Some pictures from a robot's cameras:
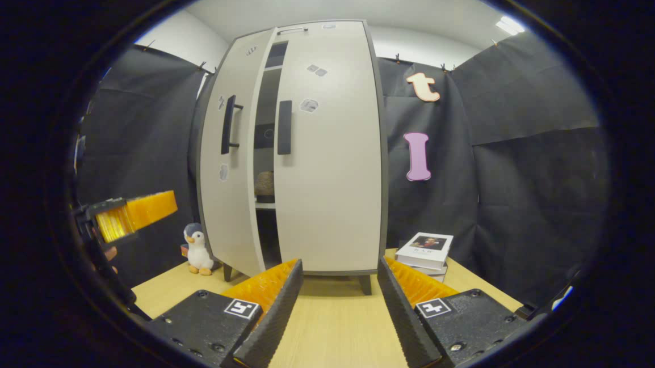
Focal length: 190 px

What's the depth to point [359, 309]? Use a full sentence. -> The z-distance from the camera to point [359, 309] is 35.4 cm.
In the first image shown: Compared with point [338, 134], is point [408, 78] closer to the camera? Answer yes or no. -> no
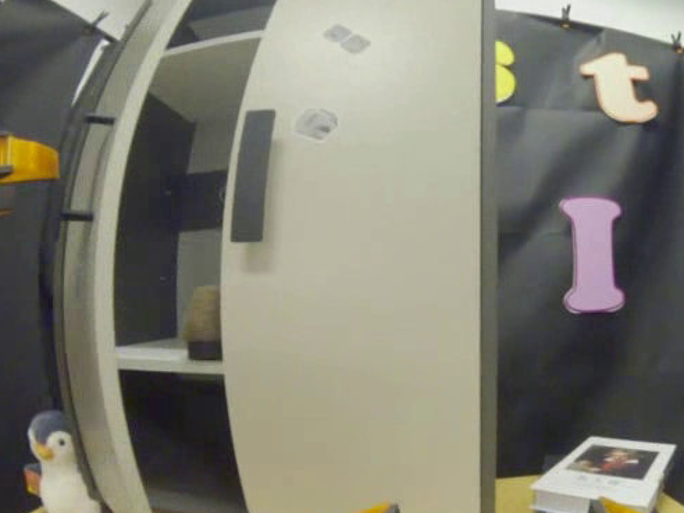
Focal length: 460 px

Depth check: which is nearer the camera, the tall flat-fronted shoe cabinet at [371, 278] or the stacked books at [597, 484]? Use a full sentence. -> Between the tall flat-fronted shoe cabinet at [371, 278] and the stacked books at [597, 484], the one more in the foreground is the tall flat-fronted shoe cabinet.
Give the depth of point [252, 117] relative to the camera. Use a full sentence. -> The camera is separated from point [252, 117] by 40.9 cm.
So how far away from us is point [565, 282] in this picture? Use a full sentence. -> The depth of point [565, 282] is 88.7 cm.
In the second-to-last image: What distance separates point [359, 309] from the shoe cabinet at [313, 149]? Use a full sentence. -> The 3D distance between point [359, 309] and the shoe cabinet at [313, 149] comes to 47.1 cm.
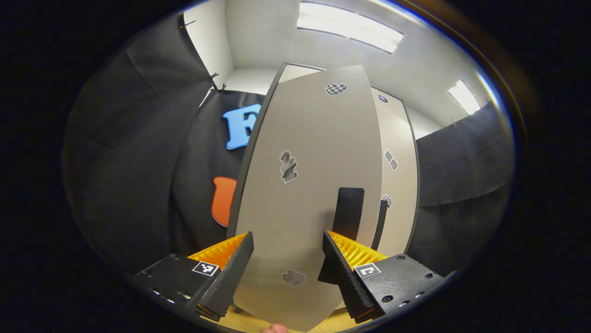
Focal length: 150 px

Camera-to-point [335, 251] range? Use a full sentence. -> By my estimate, point [335, 251] is 9.8 cm from the camera.
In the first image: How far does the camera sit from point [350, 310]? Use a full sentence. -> The range from the camera to point [350, 310] is 35.5 cm.
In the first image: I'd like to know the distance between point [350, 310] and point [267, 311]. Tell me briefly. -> Straight-line distance, point [350, 310] to point [267, 311]: 42.0 cm.
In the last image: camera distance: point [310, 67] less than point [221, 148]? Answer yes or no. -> yes
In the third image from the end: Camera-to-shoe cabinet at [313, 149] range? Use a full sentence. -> Relative to the camera, the shoe cabinet at [313, 149] sits at a depth of 40.5 cm.
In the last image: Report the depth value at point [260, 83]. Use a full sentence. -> The z-distance from the camera to point [260, 83] is 154.9 cm.
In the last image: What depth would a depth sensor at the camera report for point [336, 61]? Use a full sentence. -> In camera coordinates, point [336, 61] has a depth of 137.2 cm.
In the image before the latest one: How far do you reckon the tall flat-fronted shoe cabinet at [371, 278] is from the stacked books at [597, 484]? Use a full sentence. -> The actual distance between the tall flat-fronted shoe cabinet at [371, 278] and the stacked books at [597, 484] is close to 49.1 cm.
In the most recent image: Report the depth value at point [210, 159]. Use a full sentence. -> Point [210, 159] sits 72.8 cm from the camera.
